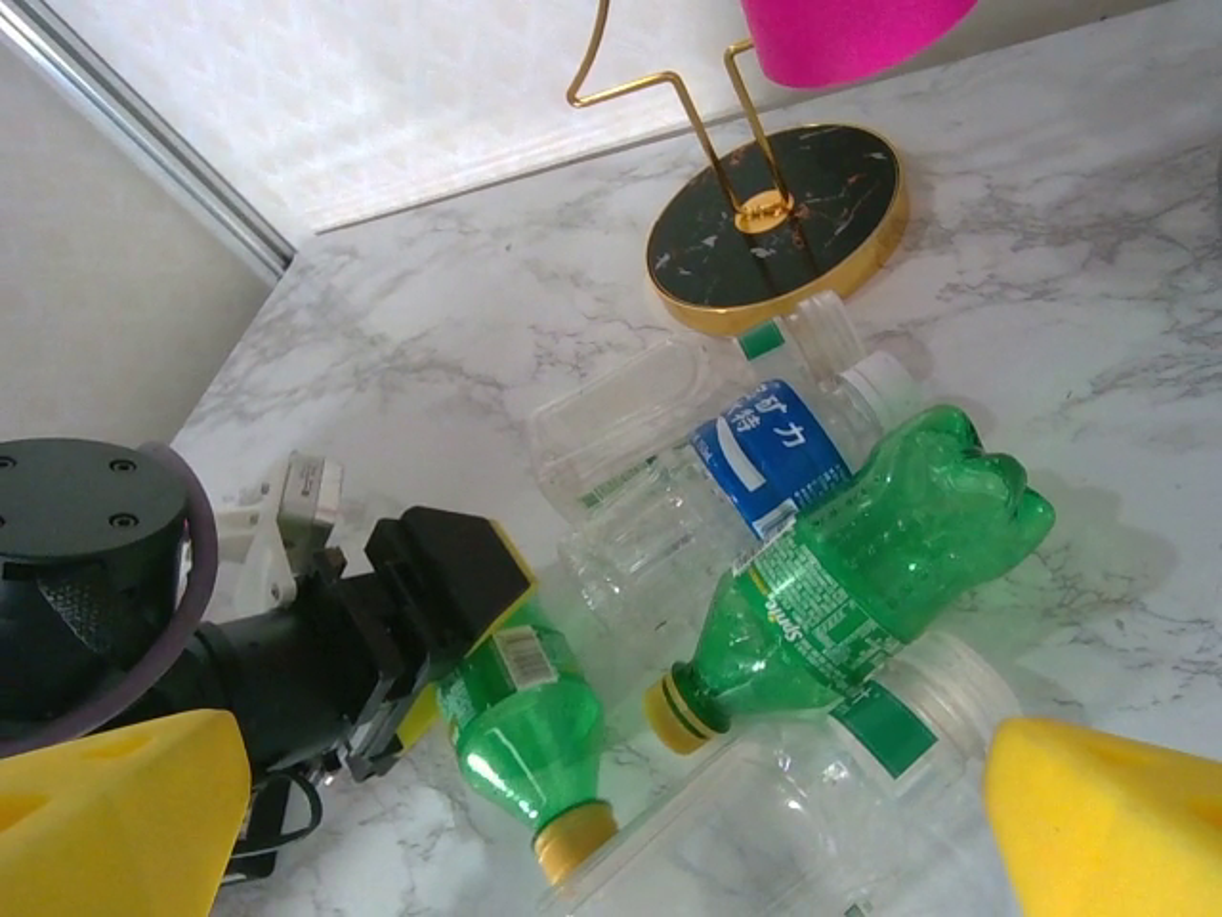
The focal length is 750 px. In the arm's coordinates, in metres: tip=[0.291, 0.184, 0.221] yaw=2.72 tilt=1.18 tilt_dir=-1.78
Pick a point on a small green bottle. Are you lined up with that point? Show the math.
Small green bottle: pixel (520, 717)
Spot straight below the gripper: below the image
Gap right in the image ≈ -0.117 m
Gap up in the image ≈ 0.078 m
Image right, in the arm's axes = (cos(yaw), sin(yaw)) = (cos(2.72), sin(2.72)) = (-0.912, 0.409)
Image up, in the arm's axes = (-sin(yaw), cos(yaw)) = (-0.409, -0.912)
Move = gap right × image right + gap up × image up = -0.117 × (-0.912, 0.409) + 0.078 × (-0.409, -0.912) = (0.075, -0.119) m
New position = tip + move = (0.291, 0.184) + (0.075, -0.119) = (0.366, 0.065) m
Distance to move = √(0.075² + (-0.119)²) = 0.141 m
Lined up (within 0.02 m)? 0.141 ≥ 0.02, so no
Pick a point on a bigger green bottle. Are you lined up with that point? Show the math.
Bigger green bottle: pixel (860, 564)
Spot straight below the gripper: below the image
Gap right in the image ≈ 0.017 m
Gap up in the image ≈ 0.103 m
Image right, in the arm's axes = (cos(yaw), sin(yaw)) = (cos(2.72), sin(2.72)) = (-0.912, 0.409)
Image up, in the arm's axes = (-sin(yaw), cos(yaw)) = (-0.409, -0.912)
Move = gap right × image right + gap up × image up = 0.017 × (-0.912, 0.409) + 0.103 × (-0.409, -0.912) = (-0.058, -0.087) m
New position = tip + move = (0.291, 0.184) + (-0.058, -0.087) = (0.233, 0.097) m
Distance to move = √((-0.058)² + (-0.087)²) = 0.105 m
Lined up (within 0.02 m)? 0.105 ≥ 0.02, so no
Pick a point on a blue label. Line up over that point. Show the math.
Blue label: pixel (764, 449)
Spot straight below the gripper: below the image
Gap right in the image ≈ -0.007 m
Gap up in the image ≈ 0.160 m
Image right, in the arm's axes = (cos(yaw), sin(yaw)) = (cos(2.72), sin(2.72)) = (-0.912, 0.409)
Image up, in the arm's axes = (-sin(yaw), cos(yaw)) = (-0.409, -0.912)
Move = gap right × image right + gap up × image up = -0.007 × (-0.912, 0.409) + 0.160 × (-0.409, -0.912) = (-0.059, -0.149) m
New position = tip + move = (0.291, 0.184) + (-0.059, -0.149) = (0.232, 0.035) m
Distance to move = √((-0.059)² + (-0.149)²) = 0.160 m
Lined up to begin with (within 0.02 m)? 0.160 ≥ 0.02, so no
